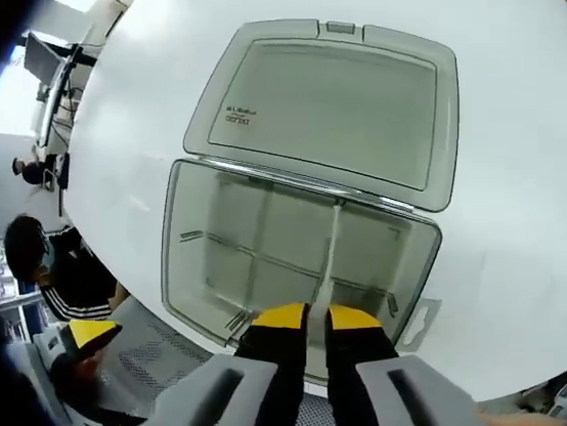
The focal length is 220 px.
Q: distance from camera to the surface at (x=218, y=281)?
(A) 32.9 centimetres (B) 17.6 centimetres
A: (B) 17.6 centimetres
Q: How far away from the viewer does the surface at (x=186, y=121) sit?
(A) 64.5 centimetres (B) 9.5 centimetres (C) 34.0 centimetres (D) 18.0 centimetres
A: (D) 18.0 centimetres
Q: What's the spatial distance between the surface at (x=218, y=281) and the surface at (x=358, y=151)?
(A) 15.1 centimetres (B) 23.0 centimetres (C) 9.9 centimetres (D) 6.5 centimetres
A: (A) 15.1 centimetres
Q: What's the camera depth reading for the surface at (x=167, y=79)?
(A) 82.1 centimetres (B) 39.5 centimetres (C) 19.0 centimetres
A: (C) 19.0 centimetres
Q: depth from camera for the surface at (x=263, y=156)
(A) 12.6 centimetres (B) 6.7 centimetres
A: (A) 12.6 centimetres
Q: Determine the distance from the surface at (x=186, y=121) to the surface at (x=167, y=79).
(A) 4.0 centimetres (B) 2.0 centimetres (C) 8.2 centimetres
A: (C) 8.2 centimetres
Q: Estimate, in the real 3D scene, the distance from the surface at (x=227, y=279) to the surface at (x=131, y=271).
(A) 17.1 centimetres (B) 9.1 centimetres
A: (A) 17.1 centimetres
